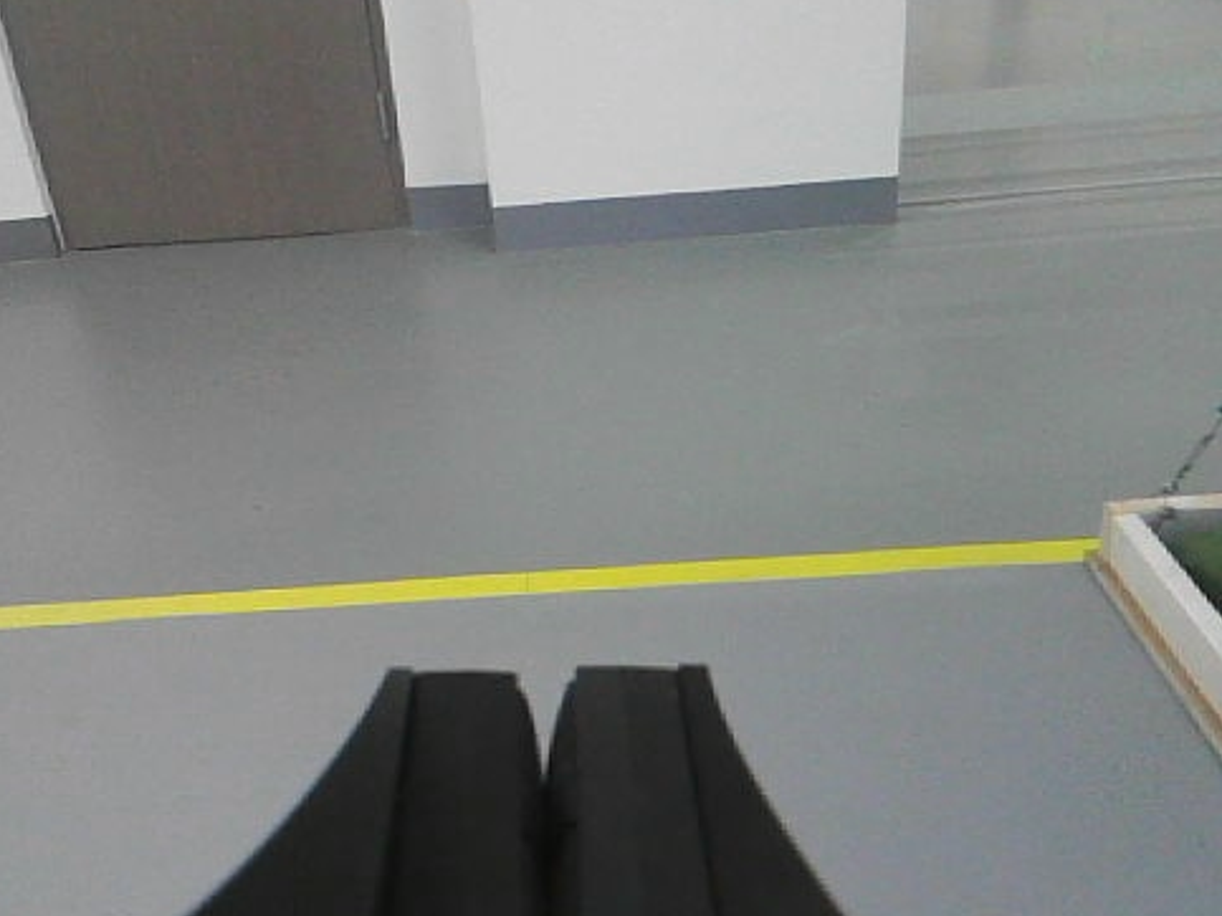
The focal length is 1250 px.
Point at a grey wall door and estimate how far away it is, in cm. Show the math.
Pixel: (185, 64)
Edges: (15, 68), (384, 43)
Size in pixels = √((384 - 15)² + (68 - 43)²) = 370 px
True size ≈ 89.6 cm
Distance = focal length · true size / size in pixels = 1250 · 89.6 / 370 = 302.7 cm
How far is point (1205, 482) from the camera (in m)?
1.82
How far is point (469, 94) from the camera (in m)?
3.04
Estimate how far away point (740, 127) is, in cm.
282.1
